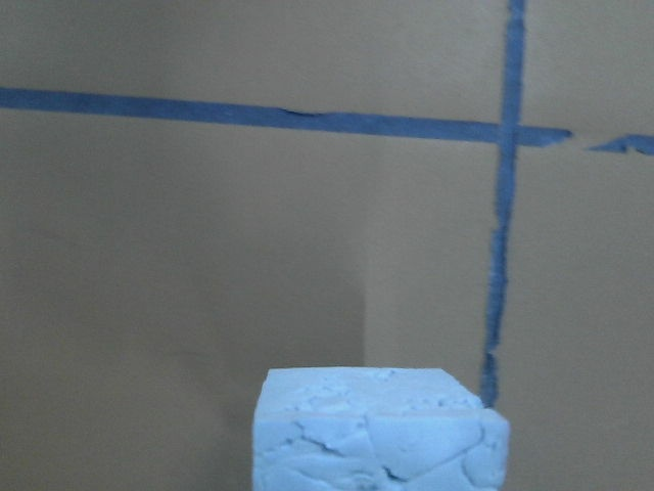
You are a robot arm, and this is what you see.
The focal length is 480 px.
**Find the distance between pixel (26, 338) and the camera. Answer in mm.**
222 mm, roughly.

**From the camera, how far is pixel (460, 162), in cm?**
Depth: 23.3 cm.

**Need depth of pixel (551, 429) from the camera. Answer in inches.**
9.0 in or so.

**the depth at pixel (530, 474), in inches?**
8.9 in.

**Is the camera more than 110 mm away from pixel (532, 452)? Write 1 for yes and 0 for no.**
1

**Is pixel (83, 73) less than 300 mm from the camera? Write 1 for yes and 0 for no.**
1

